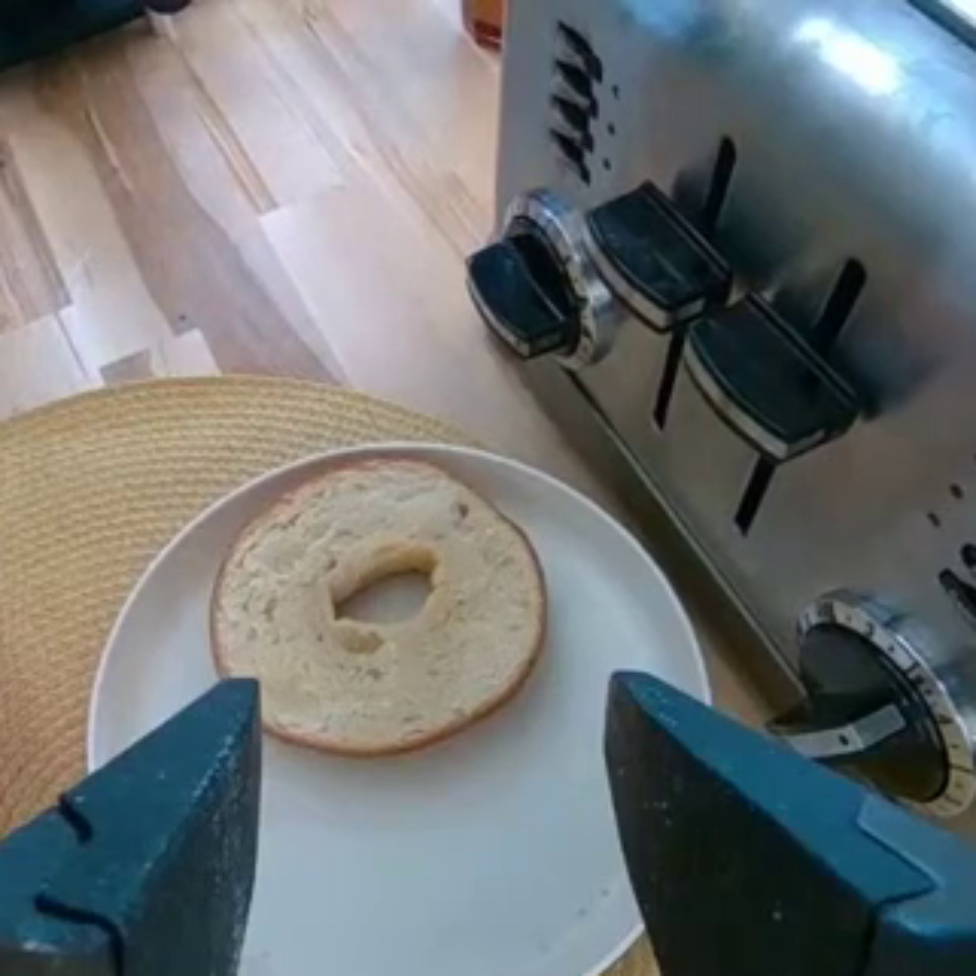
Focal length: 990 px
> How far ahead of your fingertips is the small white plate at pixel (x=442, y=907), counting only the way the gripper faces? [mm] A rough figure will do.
130 mm
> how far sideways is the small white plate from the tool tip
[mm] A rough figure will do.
Right by 16 mm
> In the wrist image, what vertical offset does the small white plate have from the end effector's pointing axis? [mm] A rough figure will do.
Down by 137 mm
